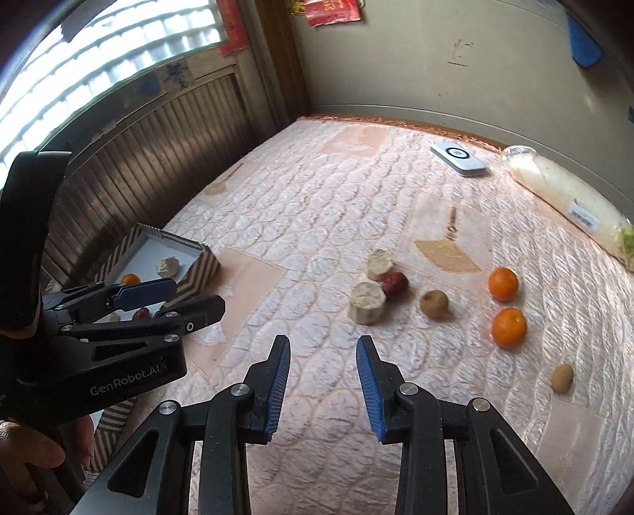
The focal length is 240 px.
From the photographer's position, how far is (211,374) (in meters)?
0.201

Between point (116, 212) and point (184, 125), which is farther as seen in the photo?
point (184, 125)

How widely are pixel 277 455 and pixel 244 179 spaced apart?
41.0 cm

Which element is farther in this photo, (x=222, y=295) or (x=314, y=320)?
(x=222, y=295)

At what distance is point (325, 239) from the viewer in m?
0.269

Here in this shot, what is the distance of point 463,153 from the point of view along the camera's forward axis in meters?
0.310

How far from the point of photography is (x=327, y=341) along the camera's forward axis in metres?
0.203

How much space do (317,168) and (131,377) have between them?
1.241ft

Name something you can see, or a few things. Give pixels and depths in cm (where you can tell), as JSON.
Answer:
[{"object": "red date", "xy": [396, 285], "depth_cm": 20.3}, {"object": "quilt", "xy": [317, 206], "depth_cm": 30.6}, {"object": "brown fruit", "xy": [434, 304], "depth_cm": 18.3}, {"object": "pale chunk", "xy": [366, 303], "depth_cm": 19.5}, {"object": "small tan fruit", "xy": [563, 378]}]

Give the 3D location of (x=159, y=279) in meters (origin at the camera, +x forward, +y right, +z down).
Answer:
(0.168, -0.129, -0.001)

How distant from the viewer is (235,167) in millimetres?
441

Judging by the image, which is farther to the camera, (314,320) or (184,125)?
(184,125)

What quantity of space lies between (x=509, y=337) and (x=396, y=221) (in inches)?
7.03

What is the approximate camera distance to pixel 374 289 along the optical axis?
203 mm

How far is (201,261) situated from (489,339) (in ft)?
0.975

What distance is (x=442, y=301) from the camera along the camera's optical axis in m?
0.181

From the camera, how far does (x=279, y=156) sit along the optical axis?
0.427m

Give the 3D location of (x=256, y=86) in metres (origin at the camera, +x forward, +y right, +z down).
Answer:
(0.512, -0.175, -0.553)
